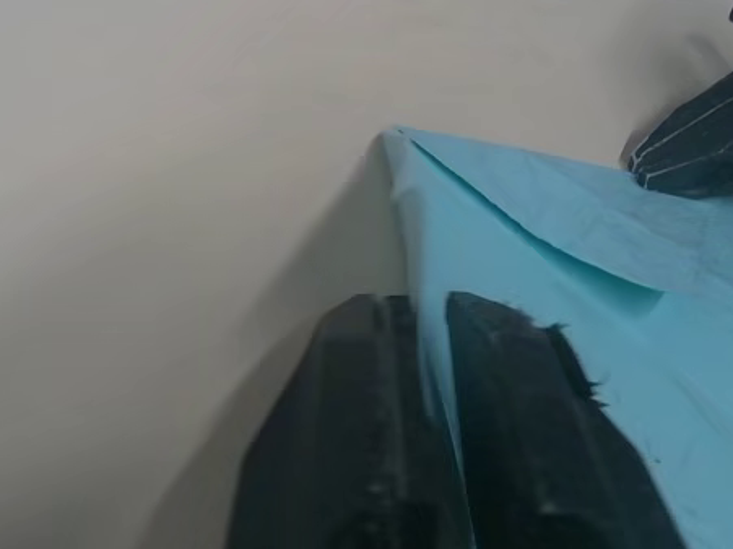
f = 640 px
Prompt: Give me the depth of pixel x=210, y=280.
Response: about 3.9 inches

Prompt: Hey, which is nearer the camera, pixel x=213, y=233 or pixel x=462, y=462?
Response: pixel x=462, y=462

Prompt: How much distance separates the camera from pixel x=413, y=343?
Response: about 3.0 inches

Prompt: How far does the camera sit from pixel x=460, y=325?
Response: about 3.3 inches

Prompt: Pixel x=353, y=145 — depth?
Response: about 4.9 inches

